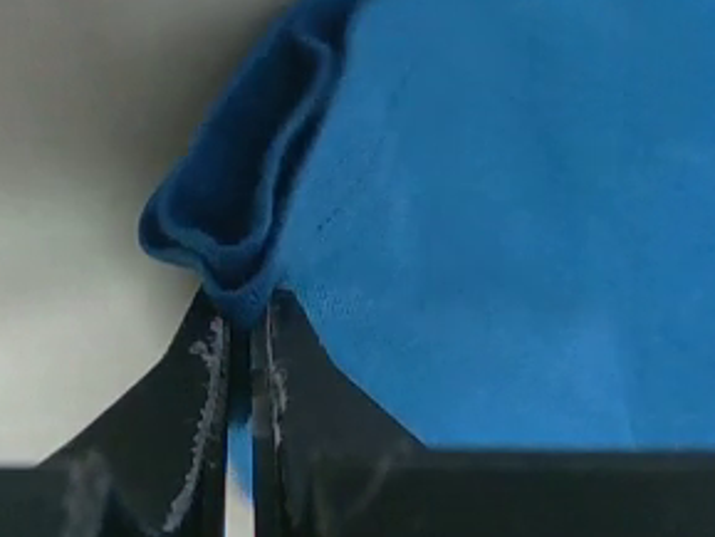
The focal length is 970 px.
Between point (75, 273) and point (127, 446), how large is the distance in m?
0.086

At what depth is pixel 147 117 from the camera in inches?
6.06

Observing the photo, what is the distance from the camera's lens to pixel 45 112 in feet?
0.471

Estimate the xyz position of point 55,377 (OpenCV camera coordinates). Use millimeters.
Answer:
(-54, 20, 173)

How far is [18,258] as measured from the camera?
0.155m

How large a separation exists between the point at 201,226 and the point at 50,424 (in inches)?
1.96

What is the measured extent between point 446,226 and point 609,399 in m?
0.082

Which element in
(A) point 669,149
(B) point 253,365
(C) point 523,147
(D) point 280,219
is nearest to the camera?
(B) point 253,365

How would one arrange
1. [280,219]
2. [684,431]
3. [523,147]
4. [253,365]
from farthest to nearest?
[684,431] > [523,147] > [280,219] > [253,365]

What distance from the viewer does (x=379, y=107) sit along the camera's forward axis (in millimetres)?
175

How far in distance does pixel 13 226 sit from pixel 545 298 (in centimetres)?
12.3

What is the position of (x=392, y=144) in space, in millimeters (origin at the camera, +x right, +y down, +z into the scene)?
(6, -23, 181)

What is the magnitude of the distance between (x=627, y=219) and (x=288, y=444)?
0.518 feet

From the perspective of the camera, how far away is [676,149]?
0.222 m

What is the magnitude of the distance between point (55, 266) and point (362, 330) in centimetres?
6.6

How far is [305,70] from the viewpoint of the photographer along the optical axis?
161 millimetres

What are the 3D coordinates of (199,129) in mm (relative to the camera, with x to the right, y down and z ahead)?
(-26, -23, 159)

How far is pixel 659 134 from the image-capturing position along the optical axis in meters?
0.217

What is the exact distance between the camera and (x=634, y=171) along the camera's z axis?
0.219 m

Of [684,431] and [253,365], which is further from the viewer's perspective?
[684,431]

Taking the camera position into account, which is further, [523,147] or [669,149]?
[669,149]

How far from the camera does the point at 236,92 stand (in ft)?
0.517

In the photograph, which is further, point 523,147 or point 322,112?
point 523,147
